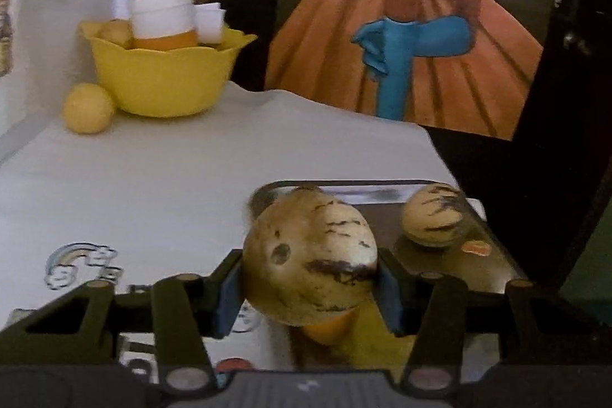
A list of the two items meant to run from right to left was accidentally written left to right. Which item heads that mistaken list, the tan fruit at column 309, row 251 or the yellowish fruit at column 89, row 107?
the yellowish fruit
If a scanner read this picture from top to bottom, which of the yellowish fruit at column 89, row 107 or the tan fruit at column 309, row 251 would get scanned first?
the yellowish fruit
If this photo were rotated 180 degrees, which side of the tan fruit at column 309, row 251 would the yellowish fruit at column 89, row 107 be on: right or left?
right
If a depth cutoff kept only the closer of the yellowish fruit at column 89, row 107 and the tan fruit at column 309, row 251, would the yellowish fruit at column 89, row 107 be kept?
no
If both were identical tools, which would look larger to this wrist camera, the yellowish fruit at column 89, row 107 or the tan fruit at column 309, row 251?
the tan fruit
